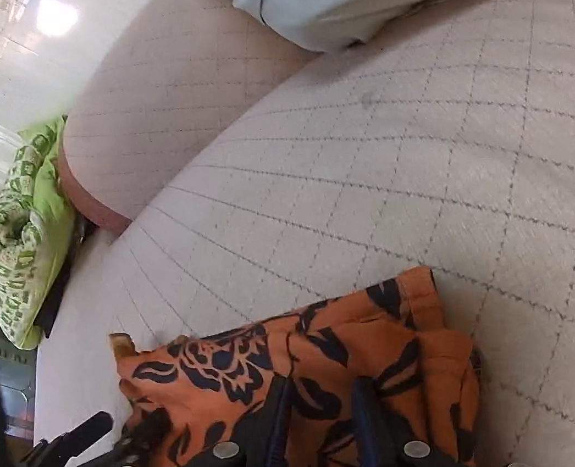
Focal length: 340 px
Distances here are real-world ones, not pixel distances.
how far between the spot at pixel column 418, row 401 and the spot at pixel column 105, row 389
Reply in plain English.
It comes to 33.9 cm.

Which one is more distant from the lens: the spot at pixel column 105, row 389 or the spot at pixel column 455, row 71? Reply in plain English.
It's the spot at pixel column 105, row 389.

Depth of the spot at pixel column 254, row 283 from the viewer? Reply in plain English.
It's roughly 20.6 cm from the lens.

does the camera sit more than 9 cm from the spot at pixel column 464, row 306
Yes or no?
yes

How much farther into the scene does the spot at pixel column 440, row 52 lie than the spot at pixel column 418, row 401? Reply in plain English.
Just about 11.9 cm.

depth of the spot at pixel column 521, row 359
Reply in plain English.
It's 9.5 cm away.

